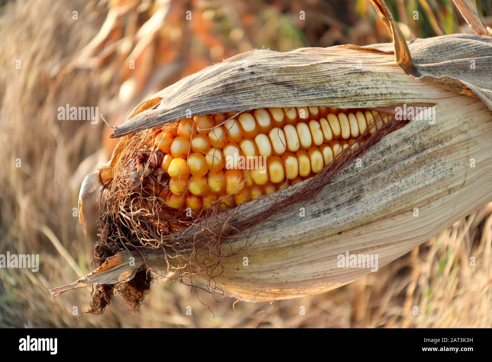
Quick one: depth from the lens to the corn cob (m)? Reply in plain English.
About 0.251 m.
